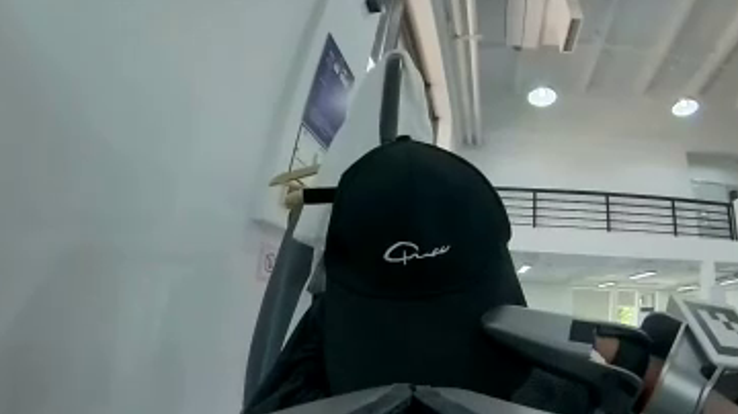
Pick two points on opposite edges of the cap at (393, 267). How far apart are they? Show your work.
Real span ≈ 15.5 cm
Endpoints: (324, 267), (513, 267)
Span in pixels = 513 - 324 = 189 px
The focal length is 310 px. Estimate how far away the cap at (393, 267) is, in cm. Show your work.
Distance = focal length × real span / span in pixels = 310 × 15.5 / 189 = 25.4 cm
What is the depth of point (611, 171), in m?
5.537
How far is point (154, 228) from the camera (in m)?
0.565
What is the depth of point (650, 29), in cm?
381.4
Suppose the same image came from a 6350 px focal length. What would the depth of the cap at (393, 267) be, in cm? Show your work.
Distance = focal length × real span / span in pixels = 6350 × 15.5 / 189 = 520.8 cm
